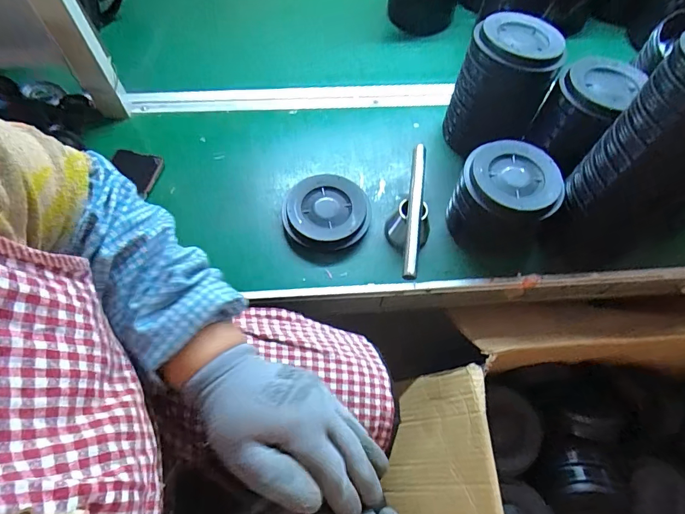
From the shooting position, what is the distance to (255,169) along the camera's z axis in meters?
0.62

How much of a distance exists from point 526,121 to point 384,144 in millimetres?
212

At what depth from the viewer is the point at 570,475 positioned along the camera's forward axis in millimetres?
566

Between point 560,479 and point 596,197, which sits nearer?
point 596,197

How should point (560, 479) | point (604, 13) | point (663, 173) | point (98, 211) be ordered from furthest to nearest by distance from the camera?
point (604, 13)
point (560, 479)
point (663, 173)
point (98, 211)

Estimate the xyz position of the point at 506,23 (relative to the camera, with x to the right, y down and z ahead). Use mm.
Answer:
(224, -318, 560)

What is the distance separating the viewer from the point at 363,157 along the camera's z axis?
0.65 meters

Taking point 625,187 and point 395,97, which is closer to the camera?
point 625,187

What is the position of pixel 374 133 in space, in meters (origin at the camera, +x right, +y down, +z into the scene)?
(0.053, -0.205, 0.680)

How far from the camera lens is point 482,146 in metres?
0.54

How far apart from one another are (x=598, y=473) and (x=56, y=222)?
27.81 inches

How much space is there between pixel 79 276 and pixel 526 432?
1.981ft

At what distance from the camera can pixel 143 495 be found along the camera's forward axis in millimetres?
231

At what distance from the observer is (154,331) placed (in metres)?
0.28

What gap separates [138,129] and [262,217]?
10.17 inches

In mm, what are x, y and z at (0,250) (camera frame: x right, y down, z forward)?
(-175, -3, 210)

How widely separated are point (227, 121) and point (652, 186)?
59.7cm

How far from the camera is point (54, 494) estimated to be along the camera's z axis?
0.18m

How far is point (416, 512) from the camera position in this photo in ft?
1.70

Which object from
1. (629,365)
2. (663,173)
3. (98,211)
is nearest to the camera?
(98,211)

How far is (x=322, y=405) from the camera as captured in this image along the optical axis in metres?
0.29

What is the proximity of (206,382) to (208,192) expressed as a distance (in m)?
0.38

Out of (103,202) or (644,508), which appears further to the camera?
(644,508)
